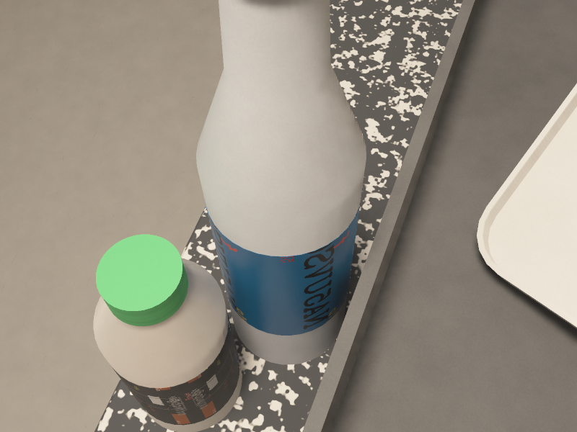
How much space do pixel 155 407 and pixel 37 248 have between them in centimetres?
125.0

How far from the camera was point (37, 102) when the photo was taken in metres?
1.652

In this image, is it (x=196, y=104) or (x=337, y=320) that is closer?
(x=337, y=320)

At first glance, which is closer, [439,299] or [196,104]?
[439,299]

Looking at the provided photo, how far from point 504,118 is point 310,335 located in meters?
0.207

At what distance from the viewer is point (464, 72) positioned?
426 millimetres

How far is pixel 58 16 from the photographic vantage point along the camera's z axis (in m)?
1.834

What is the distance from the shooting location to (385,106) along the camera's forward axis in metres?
0.415

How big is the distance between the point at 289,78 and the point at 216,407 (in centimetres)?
17.6

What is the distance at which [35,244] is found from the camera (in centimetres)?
141.7

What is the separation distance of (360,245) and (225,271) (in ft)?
0.385

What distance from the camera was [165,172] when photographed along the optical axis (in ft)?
4.987

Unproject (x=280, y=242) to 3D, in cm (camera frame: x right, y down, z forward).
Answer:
(-0.3, 0.9, 21.5)

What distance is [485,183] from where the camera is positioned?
1.233 ft

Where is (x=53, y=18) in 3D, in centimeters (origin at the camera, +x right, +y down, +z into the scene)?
(-68.9, -57.9, 183.1)

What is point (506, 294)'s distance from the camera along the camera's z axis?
13.25 inches

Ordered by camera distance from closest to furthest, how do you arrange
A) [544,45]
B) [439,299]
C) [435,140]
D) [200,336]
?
[200,336], [439,299], [435,140], [544,45]

